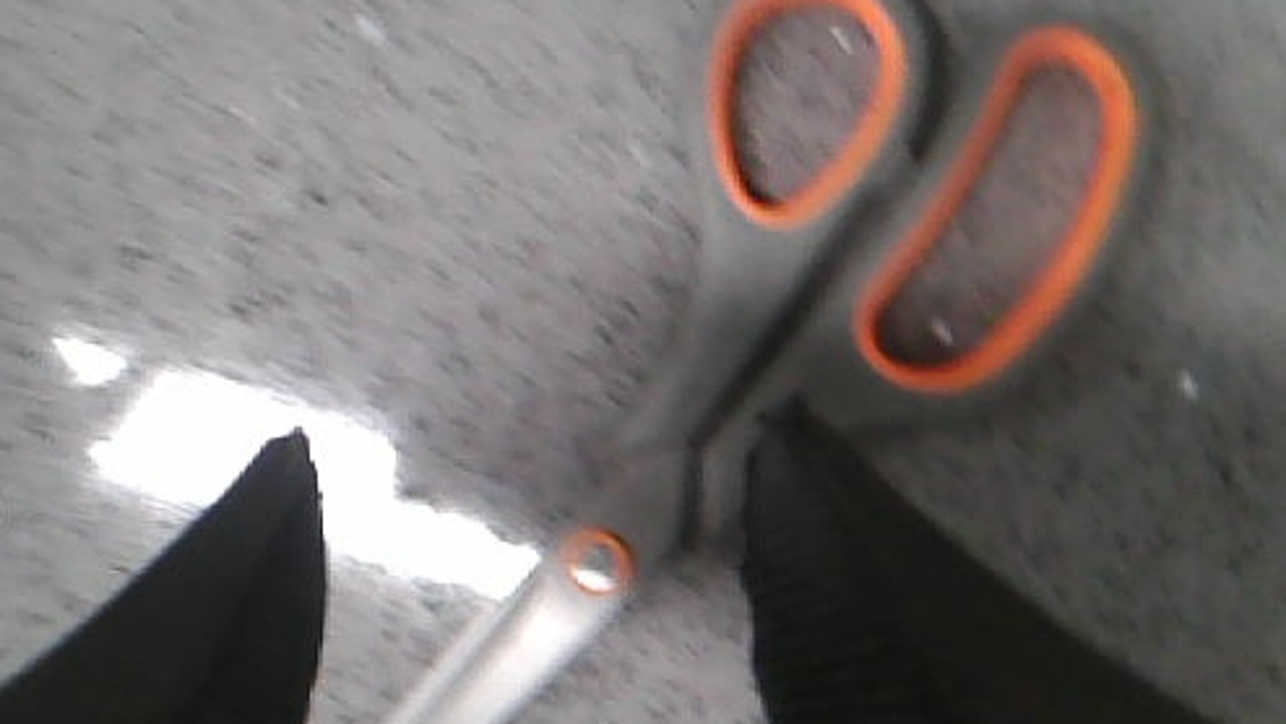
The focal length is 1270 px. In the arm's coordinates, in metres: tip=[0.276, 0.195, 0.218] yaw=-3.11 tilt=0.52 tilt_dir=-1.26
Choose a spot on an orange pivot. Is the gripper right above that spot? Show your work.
Orange pivot: pixel (594, 561)
Going straight down, the gripper lands at: (644, 438)
Error right in the picture ~ -0.009 m
Error up in the picture ~ -0.020 m
Picture right, in the arm's axes = (cos(yaw), sin(yaw)) = (cos(-3.11), sin(-3.11)) = (-1.000, -0.032)
Picture up, in the arm's axes = (-sin(yaw), cos(yaw)) = (0.032, -1.000)
Move = error right * picture right + error up * picture up = -0.009 * (-1.000, -0.032) + (-0.020) * (0.032, -1.000) = (0.008, 0.020) m
Goal = tip + move = (0.276, 0.195) + (0.008, 0.020) = (0.284, 0.215) m
Distance to move = sqrt(0.008**2 + 0.020**2) = 0.022 m
Lined up (within 0.02 m)? 0.022 >= 0.02, so no
